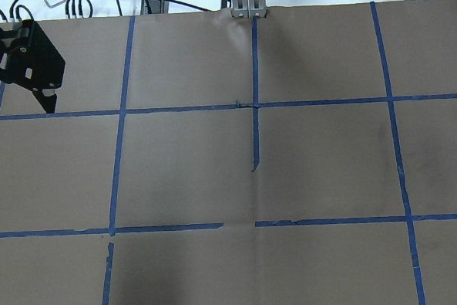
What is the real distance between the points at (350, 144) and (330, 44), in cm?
22.9
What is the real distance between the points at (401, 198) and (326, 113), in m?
0.207
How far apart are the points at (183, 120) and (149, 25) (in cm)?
24.7
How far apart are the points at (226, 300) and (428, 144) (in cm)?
44.0
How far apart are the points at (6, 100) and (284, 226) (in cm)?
58.7
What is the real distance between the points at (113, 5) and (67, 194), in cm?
51.7
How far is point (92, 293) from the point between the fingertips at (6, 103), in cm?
38.8
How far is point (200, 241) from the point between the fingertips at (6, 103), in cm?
40.3
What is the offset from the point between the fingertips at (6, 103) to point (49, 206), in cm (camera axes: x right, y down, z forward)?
-9.8, 8.4, 38.6
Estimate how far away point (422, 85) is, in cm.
98.0
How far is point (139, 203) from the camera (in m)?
0.909
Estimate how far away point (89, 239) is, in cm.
89.4
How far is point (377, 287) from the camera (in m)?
0.828
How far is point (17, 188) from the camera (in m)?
0.941
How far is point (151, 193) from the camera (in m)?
0.919
